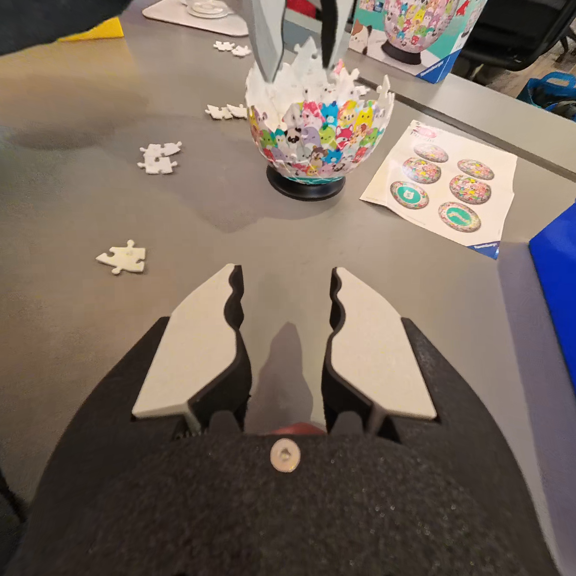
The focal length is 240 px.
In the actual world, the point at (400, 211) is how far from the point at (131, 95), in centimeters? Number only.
39.7
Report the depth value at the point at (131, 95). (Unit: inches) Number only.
13.3
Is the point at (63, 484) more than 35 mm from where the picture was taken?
yes
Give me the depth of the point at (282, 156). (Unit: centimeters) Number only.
20.8
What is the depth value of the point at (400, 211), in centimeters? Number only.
26.1
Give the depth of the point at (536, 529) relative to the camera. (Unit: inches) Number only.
1.7
